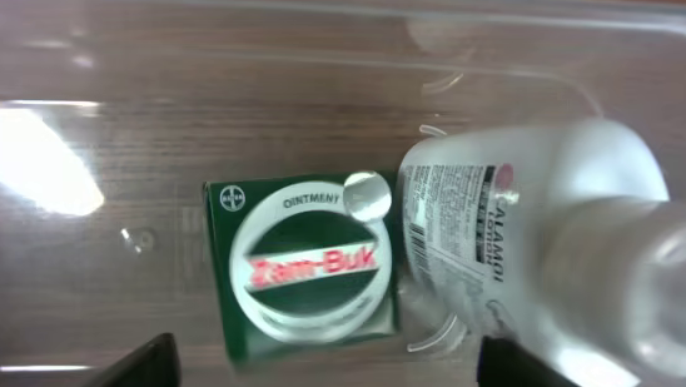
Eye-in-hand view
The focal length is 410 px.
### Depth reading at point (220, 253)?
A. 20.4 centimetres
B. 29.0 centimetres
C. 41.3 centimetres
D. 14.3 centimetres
D. 14.3 centimetres

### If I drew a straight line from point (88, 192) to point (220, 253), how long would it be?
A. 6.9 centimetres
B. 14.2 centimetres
A. 6.9 centimetres

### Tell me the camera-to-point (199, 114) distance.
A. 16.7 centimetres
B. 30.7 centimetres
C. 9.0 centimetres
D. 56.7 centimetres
A. 16.7 centimetres

